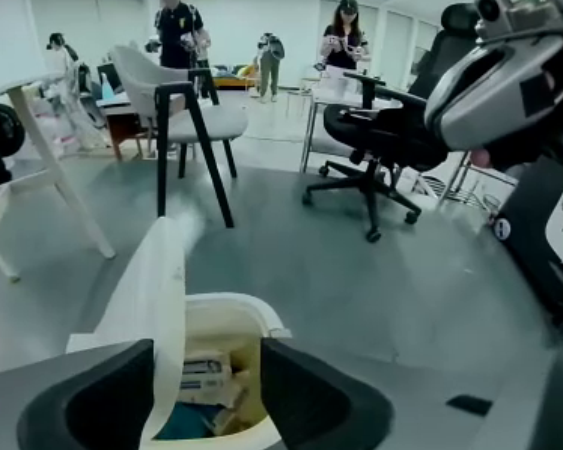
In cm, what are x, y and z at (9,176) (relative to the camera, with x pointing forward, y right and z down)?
(97.1, -212.3, -43.2)

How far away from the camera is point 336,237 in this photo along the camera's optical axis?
1.108 metres

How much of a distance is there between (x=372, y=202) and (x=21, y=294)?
166.8 cm

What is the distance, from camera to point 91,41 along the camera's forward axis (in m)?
2.338

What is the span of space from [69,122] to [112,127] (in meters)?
1.258

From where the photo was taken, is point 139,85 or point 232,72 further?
point 232,72

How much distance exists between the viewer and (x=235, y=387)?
0.453 meters

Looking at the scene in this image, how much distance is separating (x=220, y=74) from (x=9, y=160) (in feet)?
17.248

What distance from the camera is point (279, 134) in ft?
9.435

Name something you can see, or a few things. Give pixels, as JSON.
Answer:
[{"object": "lid", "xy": [164, 298]}]

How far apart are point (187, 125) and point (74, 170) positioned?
132.2 cm

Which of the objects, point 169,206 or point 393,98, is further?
point 169,206

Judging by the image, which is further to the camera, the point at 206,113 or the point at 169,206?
the point at 169,206

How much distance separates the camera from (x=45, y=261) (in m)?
0.663

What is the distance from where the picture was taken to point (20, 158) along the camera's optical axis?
136.7 cm

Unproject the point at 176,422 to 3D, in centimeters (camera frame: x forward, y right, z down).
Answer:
(34.9, -18.8, 42.0)

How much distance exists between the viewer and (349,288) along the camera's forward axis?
89.6 cm

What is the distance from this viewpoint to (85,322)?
545 mm
